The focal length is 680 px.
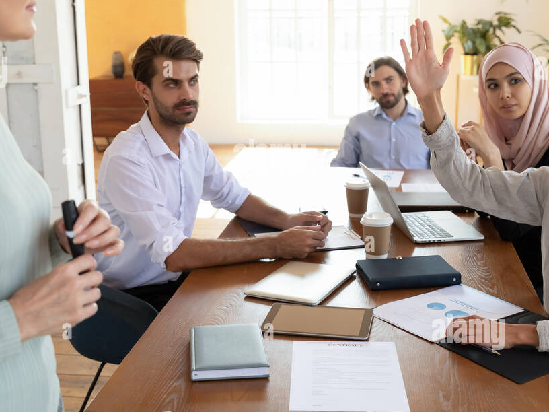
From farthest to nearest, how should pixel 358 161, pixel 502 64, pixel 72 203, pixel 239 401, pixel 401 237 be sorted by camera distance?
pixel 358 161 > pixel 502 64 > pixel 401 237 > pixel 239 401 > pixel 72 203

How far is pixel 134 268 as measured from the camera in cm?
240

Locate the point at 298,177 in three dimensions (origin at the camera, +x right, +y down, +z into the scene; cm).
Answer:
(12, -14, 334)

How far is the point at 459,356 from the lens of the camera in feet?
4.68

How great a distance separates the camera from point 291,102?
352 inches

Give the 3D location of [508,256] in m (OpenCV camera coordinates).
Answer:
(0.70, 0.15, 2.04)

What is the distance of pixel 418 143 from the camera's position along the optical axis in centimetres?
403

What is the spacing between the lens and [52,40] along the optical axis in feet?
11.6

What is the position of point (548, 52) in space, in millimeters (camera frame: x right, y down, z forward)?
(3043, -1699, 7535)

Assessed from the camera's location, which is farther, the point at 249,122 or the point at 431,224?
the point at 249,122

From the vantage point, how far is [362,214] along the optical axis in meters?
2.53

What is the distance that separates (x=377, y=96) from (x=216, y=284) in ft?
8.03

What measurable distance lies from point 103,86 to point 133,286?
6.00 metres

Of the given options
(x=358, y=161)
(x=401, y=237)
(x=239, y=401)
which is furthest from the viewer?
(x=358, y=161)

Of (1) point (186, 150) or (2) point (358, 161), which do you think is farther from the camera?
(2) point (358, 161)

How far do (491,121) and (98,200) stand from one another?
1.60 meters

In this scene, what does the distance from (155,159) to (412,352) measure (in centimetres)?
132

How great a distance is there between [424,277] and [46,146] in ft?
8.36

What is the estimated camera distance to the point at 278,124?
883 centimetres

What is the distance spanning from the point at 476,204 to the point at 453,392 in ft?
2.78

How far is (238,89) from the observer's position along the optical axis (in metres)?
8.79

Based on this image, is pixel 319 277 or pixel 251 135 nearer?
pixel 319 277

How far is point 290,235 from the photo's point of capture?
203cm
